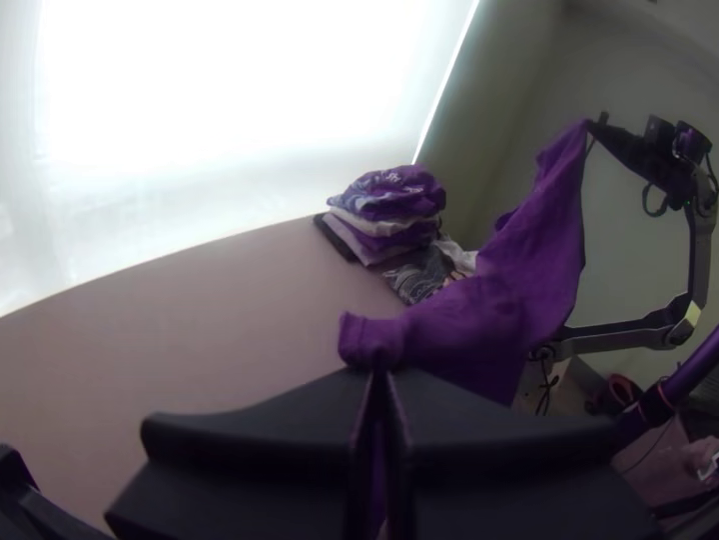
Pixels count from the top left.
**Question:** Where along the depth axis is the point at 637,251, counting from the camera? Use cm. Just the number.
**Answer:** 133.3

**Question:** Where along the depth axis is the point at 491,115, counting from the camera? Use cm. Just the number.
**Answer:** 149.5

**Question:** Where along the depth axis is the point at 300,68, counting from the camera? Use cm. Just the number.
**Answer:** 75.7

